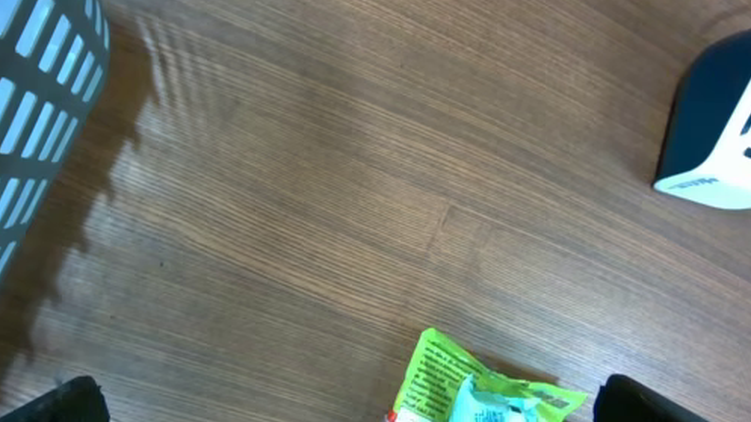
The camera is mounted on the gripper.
The correct sideways move for the gripper to avoid the white barcode scanner is to the left.
Compared with the green packet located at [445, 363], the white barcode scanner sits to the right in the photo.
In image terms, the vertical direction the green packet must move to reach the white barcode scanner is up.
